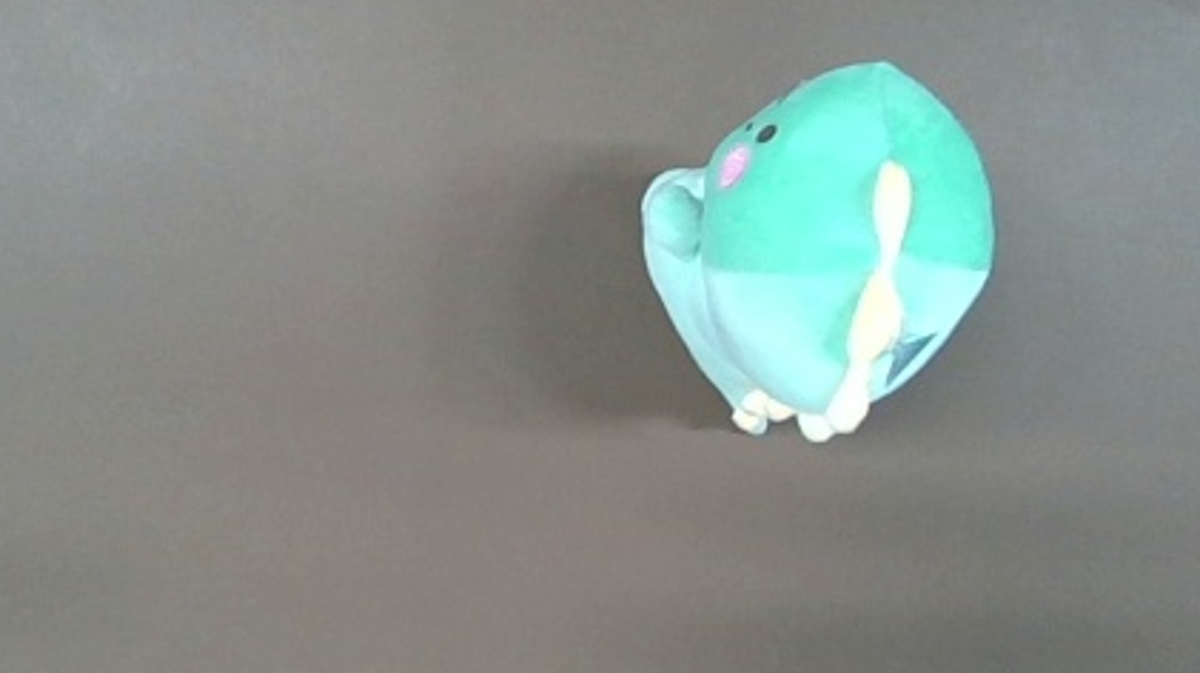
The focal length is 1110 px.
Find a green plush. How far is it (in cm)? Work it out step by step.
Pixel: (816, 258)
Edge pixels: (749, 121), (913, 375)
Span in pixels = √((913 - 749)² + (375 - 121)²) = 302 px
Physical span ≈ 11.0 cm
Distance = focal length · physical span / span in pixels = 1110 · 11.0 / 302 = 40.4 cm
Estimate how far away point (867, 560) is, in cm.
56.8
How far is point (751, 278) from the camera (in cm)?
40.4
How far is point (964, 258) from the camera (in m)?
0.381
